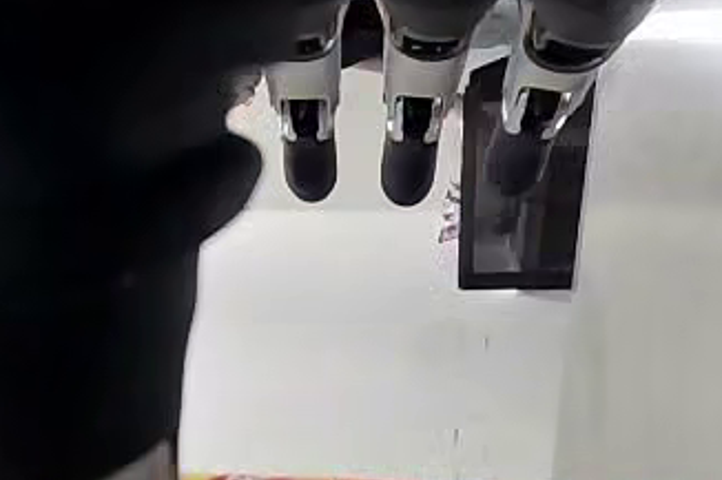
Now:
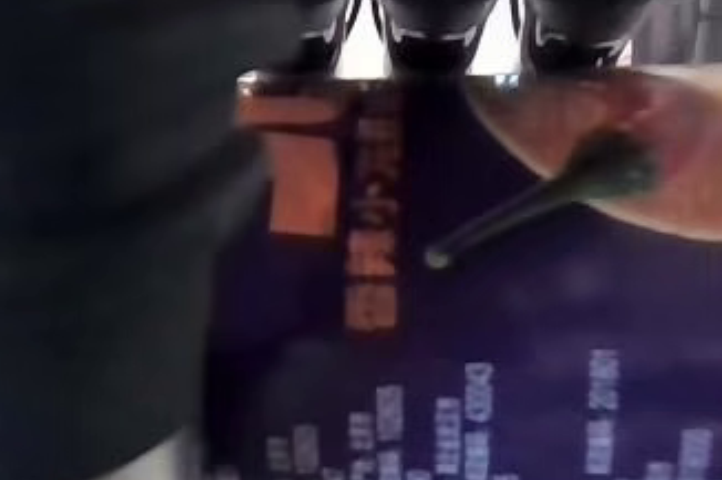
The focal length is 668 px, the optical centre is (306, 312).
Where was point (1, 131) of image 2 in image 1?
on the gripper
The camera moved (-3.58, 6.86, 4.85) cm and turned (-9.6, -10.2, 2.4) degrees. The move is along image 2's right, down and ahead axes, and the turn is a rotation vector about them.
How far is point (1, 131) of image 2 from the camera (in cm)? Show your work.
Same point in image 1: it moves with the camera, so can't triangulate
Depth ~ 4.5 cm
